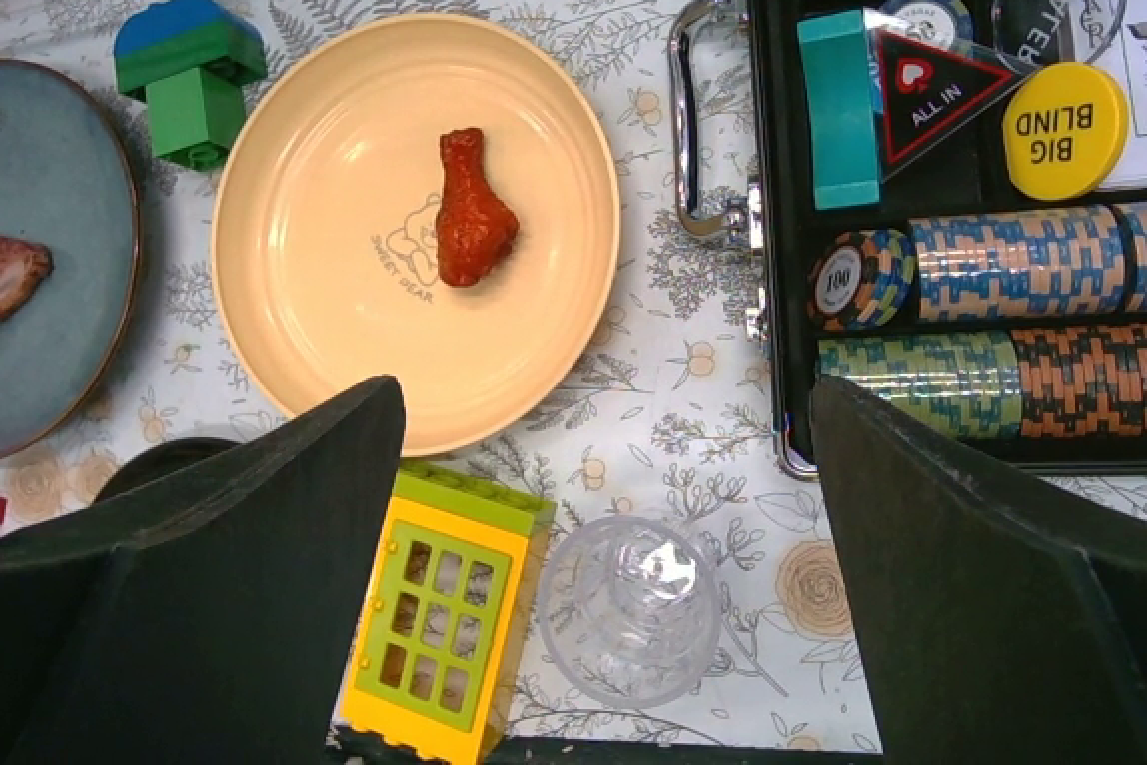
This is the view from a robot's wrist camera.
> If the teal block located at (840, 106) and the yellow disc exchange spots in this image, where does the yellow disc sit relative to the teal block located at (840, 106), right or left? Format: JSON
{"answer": "left"}
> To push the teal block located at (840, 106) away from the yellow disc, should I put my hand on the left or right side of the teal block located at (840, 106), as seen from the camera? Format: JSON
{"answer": "right"}
